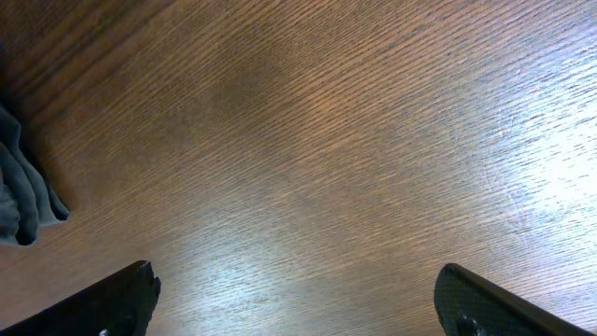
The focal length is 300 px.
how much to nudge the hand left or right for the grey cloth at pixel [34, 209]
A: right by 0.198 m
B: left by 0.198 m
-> B: left by 0.198 m
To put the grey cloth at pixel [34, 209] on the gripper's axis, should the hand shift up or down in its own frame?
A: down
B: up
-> A: down
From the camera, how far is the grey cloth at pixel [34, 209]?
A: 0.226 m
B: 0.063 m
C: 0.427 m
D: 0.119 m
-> A: 0.226 m
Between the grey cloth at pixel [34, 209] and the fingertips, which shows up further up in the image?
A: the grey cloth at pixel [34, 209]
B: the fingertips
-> A: the grey cloth at pixel [34, 209]
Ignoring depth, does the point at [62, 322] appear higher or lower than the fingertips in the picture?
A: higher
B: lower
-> B: lower
